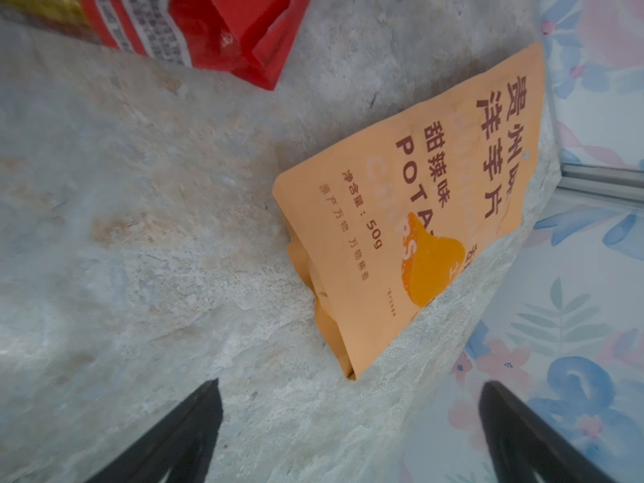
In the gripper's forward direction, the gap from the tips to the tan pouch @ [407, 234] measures 9.1 centimetres.
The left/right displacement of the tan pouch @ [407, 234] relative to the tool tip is 3.1 centimetres to the right.
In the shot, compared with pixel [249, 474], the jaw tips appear higher.
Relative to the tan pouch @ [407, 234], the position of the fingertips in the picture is lower.
